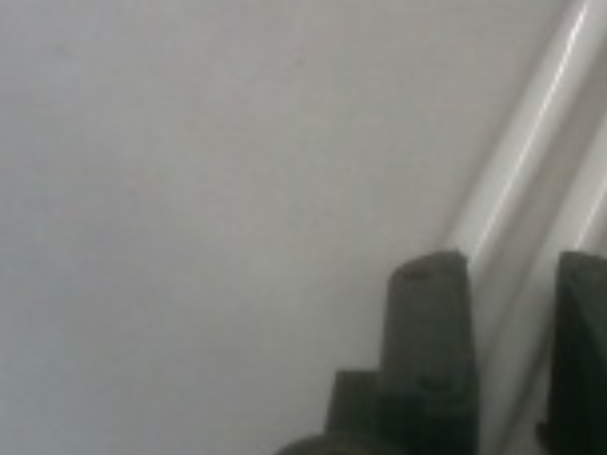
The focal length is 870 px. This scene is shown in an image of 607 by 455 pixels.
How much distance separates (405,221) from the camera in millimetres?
116

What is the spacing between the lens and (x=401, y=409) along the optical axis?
0.070m

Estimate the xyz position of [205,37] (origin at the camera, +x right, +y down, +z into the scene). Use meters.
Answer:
(-0.013, -0.027, 0.127)

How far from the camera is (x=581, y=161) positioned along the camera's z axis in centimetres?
11.2

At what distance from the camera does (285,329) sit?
0.117m

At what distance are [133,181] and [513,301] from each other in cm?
5.7

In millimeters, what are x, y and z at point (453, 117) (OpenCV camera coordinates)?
(21, -15, 117)

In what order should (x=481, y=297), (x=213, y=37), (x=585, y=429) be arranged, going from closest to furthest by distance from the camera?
(x=585, y=429)
(x=481, y=297)
(x=213, y=37)

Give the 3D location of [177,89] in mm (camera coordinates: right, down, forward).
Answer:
(-17, -19, 127)

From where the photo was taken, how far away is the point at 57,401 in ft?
0.398

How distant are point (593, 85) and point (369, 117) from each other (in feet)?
0.101

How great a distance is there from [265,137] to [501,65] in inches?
1.33

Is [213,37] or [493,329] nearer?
[493,329]

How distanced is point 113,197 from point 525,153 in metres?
0.057

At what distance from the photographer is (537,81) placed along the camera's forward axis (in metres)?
0.116

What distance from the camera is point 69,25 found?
132 mm

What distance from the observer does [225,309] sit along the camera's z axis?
4.68 inches

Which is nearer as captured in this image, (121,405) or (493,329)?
(493,329)

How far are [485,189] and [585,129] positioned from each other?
1.6 cm

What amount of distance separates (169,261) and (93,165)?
0.018 meters

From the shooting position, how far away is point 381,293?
0.376 feet

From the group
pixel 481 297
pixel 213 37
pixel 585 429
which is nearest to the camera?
pixel 585 429
